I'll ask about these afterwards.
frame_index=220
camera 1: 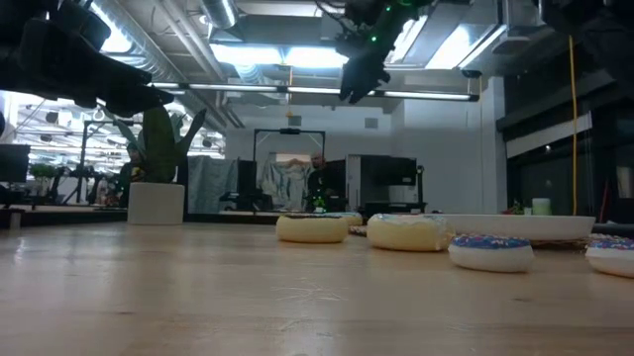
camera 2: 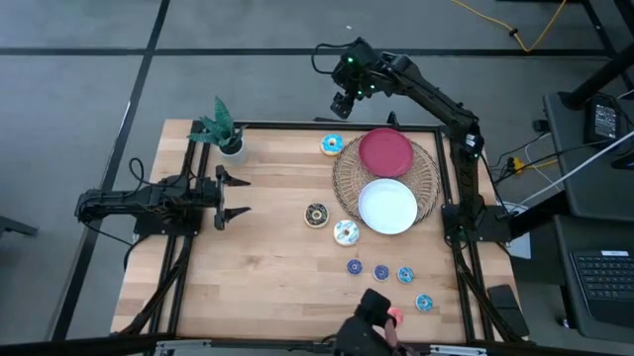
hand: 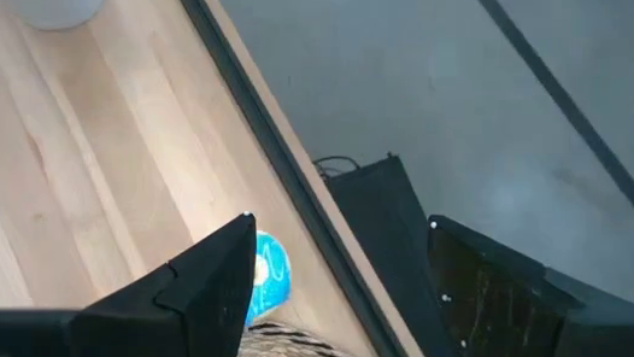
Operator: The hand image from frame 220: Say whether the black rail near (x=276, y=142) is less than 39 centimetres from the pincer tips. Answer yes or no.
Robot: yes
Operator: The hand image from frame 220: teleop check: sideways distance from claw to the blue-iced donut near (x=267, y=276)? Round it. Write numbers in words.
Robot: left: four centimetres
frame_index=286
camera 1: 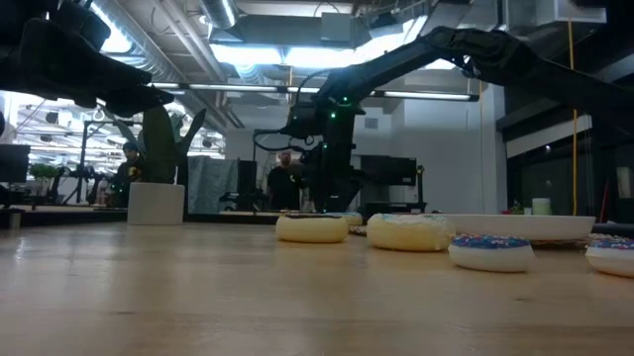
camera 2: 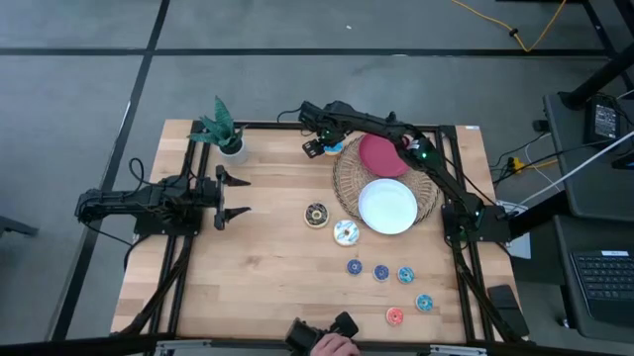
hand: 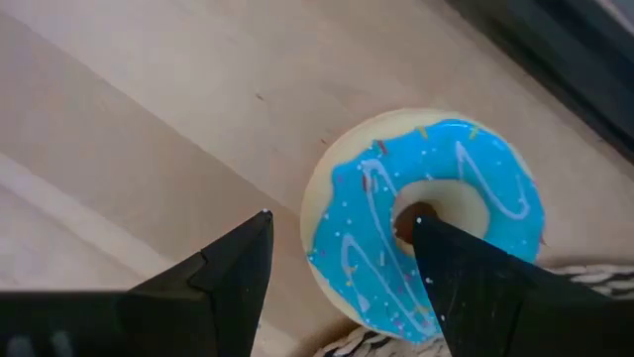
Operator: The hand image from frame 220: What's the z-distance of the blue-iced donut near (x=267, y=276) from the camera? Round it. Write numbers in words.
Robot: thirty-four centimetres
